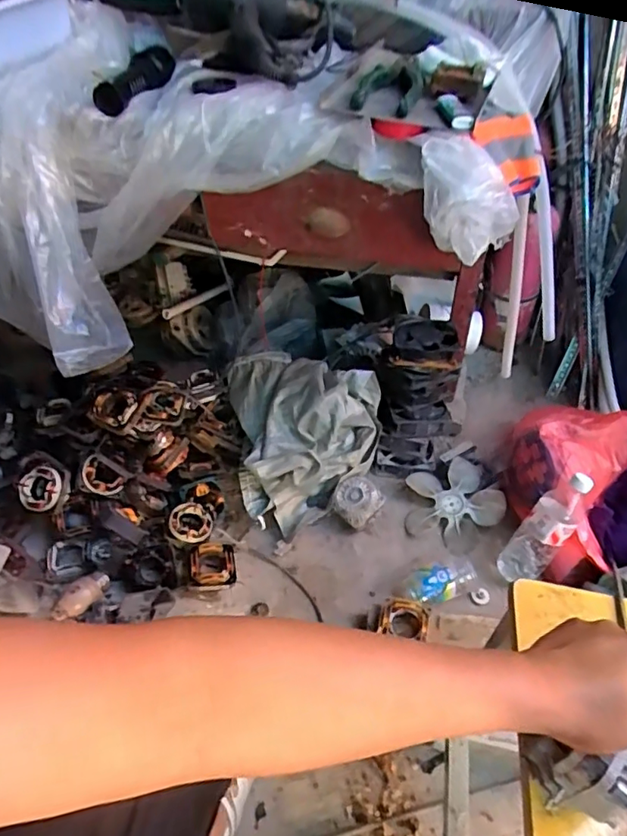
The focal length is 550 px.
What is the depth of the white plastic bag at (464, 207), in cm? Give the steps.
Edge pixels: (468, 136), (468, 266)
Physical size ≈ 13.8 cm
Size in the image = 266 − 136 = 130 px
Depth = focal length × physical size / size in the image = 550 × 13.8 / 130 = 58.4 cm
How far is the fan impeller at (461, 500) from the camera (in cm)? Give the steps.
Edge pixels: (408, 514), (505, 514)
Physical size ≈ 19.1 cm
Size in the image = 505 − 408 = 97 px
Depth = focal length × physical size / size in the image = 550 × 19.1 / 97 = 108.3 cm
